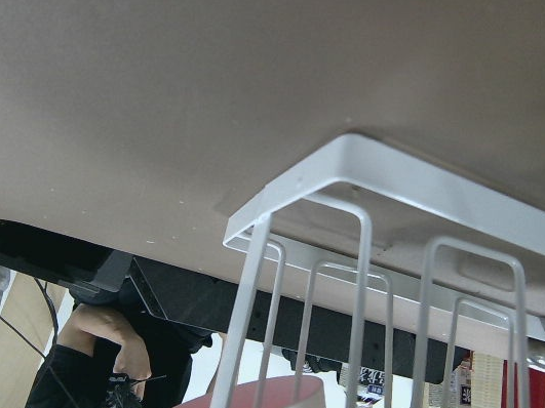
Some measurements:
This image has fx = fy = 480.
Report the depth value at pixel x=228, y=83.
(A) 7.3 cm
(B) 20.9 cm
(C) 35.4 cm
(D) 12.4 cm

(D) 12.4 cm

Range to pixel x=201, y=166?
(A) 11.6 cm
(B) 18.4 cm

(B) 18.4 cm

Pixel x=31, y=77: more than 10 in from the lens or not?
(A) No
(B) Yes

(A) No

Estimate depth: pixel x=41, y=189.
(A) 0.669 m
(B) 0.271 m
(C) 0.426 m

(B) 0.271 m

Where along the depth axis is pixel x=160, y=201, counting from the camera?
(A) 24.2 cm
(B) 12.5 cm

(A) 24.2 cm

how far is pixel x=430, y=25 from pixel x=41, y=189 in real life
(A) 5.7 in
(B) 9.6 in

(B) 9.6 in

